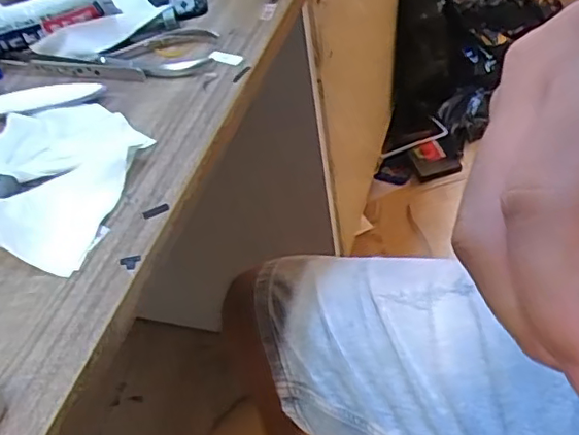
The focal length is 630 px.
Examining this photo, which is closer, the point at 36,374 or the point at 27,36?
the point at 36,374

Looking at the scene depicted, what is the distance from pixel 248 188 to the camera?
0.930m

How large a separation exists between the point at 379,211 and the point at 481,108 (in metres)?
0.319

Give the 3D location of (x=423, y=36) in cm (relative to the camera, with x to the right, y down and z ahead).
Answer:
(28.7, -38.6, 133.5)

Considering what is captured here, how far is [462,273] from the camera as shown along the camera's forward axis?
0.459 meters

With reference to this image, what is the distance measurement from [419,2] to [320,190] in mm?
551

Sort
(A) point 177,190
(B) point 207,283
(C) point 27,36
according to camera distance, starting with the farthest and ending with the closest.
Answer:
(B) point 207,283 → (C) point 27,36 → (A) point 177,190

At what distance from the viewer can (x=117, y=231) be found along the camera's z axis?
310 millimetres

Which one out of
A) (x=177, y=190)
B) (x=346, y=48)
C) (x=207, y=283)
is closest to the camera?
(x=177, y=190)

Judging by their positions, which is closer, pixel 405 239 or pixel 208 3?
pixel 208 3

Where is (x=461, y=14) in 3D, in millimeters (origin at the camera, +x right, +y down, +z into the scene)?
(378, -446, 1379)

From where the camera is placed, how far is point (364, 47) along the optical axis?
1.208 metres

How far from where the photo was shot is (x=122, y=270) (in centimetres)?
29.0

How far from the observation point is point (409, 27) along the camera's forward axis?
130.5cm

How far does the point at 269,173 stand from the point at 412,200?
20.78 inches

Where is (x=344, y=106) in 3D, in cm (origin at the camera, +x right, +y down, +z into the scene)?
(11.3, -22.7, 128.1)

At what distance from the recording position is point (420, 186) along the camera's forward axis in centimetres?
136.4

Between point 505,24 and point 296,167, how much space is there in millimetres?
786

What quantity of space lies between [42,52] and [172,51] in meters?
0.091

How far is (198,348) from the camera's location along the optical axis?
45.11 inches

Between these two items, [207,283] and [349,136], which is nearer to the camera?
[207,283]

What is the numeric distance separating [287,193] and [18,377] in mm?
722

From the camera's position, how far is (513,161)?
0.163 m
